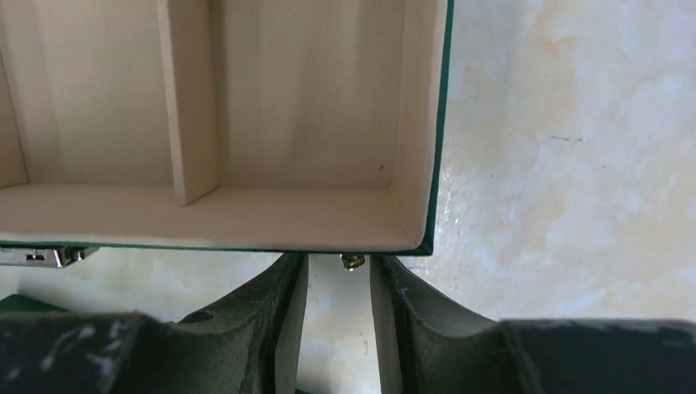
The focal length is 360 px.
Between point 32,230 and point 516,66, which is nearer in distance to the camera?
point 32,230

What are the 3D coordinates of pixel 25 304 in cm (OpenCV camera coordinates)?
(-14.5, 4.7, 15.7)

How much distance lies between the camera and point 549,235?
149 mm

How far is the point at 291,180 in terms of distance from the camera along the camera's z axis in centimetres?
14.3

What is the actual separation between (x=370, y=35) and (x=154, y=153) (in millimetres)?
95

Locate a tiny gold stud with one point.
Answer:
(353, 263)

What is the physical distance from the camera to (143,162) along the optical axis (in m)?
0.140

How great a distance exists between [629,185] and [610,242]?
0.025m

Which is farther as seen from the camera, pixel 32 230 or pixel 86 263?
pixel 86 263

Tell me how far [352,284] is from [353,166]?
5.3 cm

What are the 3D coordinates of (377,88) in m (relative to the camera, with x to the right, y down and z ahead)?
(0.011, -0.042, 0.135)

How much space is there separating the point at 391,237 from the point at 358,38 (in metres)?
0.081

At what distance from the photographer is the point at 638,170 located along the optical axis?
0.141 metres

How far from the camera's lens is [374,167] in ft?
0.463

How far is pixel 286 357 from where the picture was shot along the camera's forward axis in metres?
0.094

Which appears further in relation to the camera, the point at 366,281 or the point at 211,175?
the point at 366,281

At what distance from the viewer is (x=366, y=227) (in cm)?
9.7

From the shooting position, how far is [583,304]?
156 mm
